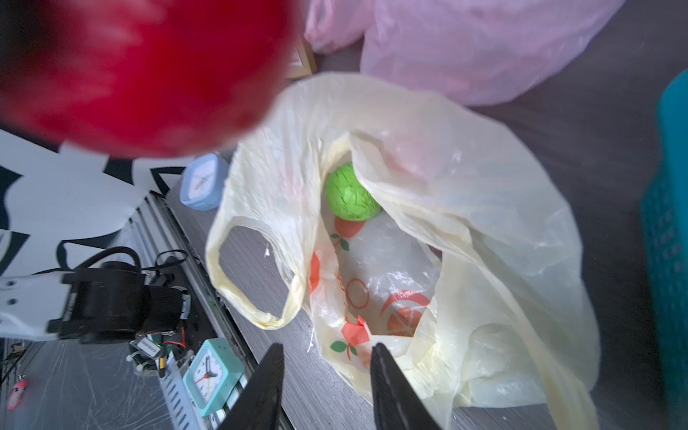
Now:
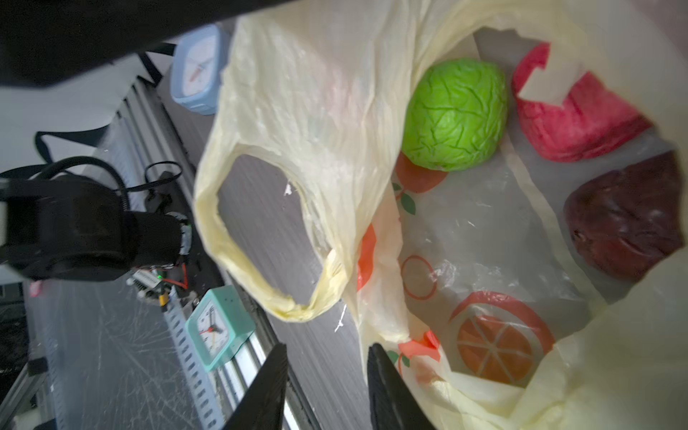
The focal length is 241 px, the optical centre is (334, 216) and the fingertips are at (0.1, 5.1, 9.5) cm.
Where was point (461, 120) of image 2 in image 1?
[354, 190]
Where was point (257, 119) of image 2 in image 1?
[244, 202]
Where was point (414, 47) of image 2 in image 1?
[318, 161]
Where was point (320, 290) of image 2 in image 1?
[288, 304]
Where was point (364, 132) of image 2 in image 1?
[300, 200]
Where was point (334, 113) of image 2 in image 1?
[285, 194]
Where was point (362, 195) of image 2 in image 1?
[303, 234]
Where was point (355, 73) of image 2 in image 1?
[293, 175]
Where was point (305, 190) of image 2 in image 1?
[273, 240]
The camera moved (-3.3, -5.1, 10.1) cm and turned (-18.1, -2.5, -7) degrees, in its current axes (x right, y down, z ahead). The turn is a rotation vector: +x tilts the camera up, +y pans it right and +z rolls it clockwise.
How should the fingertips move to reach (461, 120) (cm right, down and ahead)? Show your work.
Match in image 1: (354, 190)
Lens distortion: small
With the camera's turn undone = (354, 190) rotated by (18.1, 2.5, 7) degrees = (375, 111)
Disparity in x = 375 - 461 = -86 px
Pixels from centre = 375 - 334 = 41 px
Depth = (focal length · move right - pixels from centre · move ahead) / disparity = (241 · (-3.3) - 41 · 10.1) / (-86) = (-795.3 - 414.1) / (-86) = -1209.4 / (-86) = 14.1 cm
Right of the camera ≈ 7.5 cm
Down from the camera ≈ -5.2 cm
Offset = (right, down, depth) - fingertips = (7.5, -5.2, 14.1) - (0.1, 5.1, 9.5) = (7.4, -10.3, 4.6) cm
Between the fingers? no
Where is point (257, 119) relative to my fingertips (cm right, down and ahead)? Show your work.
Match in image 1: (244, 202)
Lens distortion: small
With the camera's turn undone = (244, 202) rotated by (18.1, 2.5, 7) degrees = (257, 111)
Disparity in y = 111 - 119 = -8 px, too small to triangulate
Depth ≈ 12.3 cm
Right of the camera ≈ -4.0 cm
Down from the camera ≈ -4.6 cm
Offset = (right, down, depth) - fingertips = (-4.0, -4.6, 12.3) - (0.1, 5.1, 9.5) = (-4.1, -9.7, 2.8) cm
Between the fingers? no
